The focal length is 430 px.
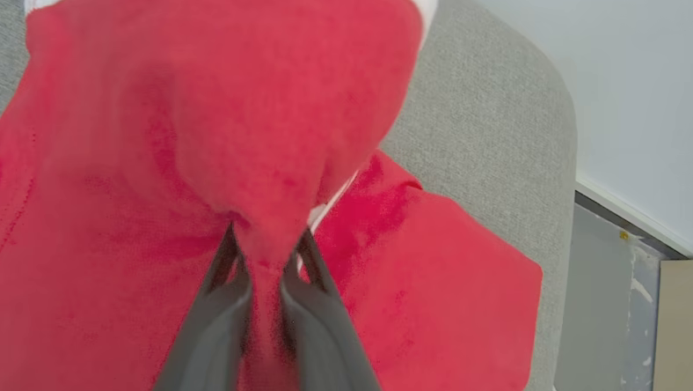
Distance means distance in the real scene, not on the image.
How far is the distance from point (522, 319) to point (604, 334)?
624 mm

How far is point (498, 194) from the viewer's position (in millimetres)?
334

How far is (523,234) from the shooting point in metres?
0.344

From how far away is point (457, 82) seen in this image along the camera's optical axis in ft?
1.089

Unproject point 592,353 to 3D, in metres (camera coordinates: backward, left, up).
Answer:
(-0.772, -0.413, -0.268)

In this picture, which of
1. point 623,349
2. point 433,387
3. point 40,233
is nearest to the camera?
point 40,233

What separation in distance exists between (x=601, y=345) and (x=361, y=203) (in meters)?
0.742

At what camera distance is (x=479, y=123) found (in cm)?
33.6

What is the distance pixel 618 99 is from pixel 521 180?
1.122ft

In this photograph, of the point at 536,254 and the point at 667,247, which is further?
the point at 667,247

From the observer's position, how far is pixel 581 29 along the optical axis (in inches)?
20.45

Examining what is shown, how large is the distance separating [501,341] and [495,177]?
0.393 ft

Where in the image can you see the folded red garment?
(211, 96)

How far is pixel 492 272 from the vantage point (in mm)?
279

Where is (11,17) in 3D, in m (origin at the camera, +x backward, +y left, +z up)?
(-0.177, 0.152, 0.082)

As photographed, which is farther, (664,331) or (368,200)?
(664,331)

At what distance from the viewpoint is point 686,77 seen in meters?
0.544

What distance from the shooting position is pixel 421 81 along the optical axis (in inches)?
12.16
